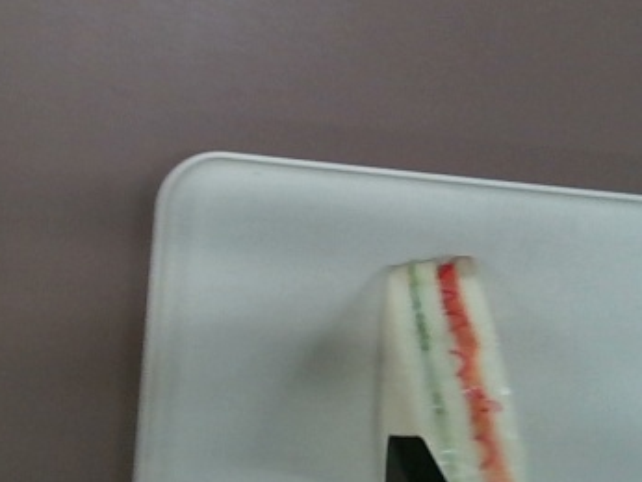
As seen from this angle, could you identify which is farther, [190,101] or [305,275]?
[305,275]

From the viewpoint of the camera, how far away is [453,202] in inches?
16.12

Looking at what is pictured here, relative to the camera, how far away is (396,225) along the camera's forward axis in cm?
40.9

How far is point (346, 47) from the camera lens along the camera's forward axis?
0.386 m

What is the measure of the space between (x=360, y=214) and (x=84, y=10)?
0.612 feet

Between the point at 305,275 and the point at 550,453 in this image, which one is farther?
the point at 550,453

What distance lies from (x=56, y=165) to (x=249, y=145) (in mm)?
108

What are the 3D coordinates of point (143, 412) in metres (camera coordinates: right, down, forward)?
(-0.104, 0.100, 0.415)

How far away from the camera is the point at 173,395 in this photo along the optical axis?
417 millimetres

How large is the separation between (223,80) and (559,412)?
0.273m

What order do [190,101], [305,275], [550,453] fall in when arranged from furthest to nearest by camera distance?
[550,453], [305,275], [190,101]

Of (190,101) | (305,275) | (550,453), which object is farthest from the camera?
(550,453)

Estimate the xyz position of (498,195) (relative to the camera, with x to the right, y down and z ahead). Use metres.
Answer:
(0.096, -0.025, 0.411)

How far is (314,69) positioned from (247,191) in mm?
76

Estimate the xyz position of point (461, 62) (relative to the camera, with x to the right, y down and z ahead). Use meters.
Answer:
(0.074, -0.096, 0.393)

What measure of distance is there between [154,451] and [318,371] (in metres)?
0.108

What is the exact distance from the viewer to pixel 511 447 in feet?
1.180

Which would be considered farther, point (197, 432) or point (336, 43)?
point (197, 432)

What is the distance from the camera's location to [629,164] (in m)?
0.414

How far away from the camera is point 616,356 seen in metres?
0.438

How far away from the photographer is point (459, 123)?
400mm

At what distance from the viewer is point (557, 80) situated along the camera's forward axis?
40.0cm

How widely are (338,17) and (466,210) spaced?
5.00 inches
